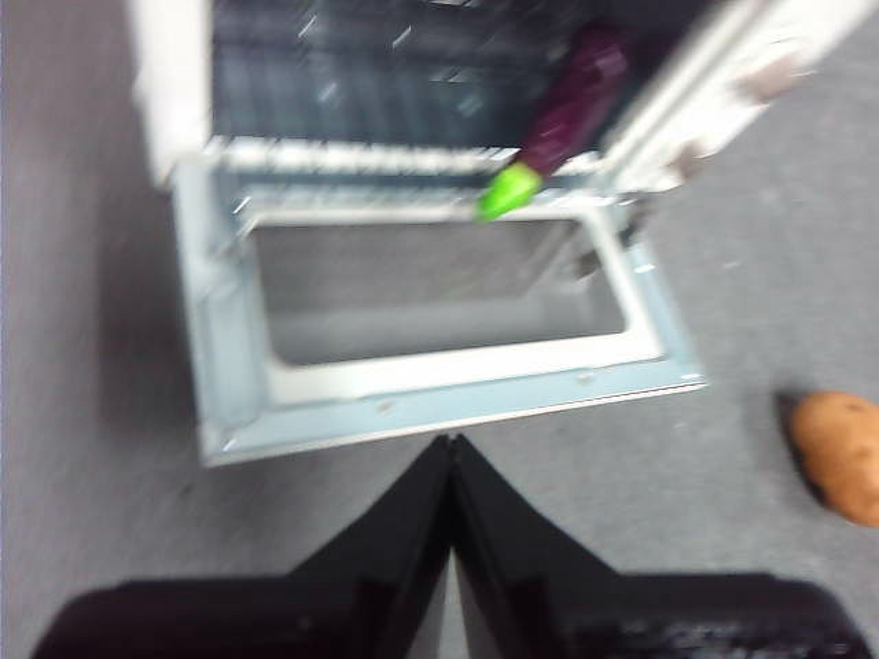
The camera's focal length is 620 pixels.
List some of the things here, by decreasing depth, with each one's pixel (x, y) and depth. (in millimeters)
brown toy potato: [835, 434]; 417 mm
white toaster oven: [323, 164]; 360 mm
purple toy eggplant: [591, 80]; 347 mm

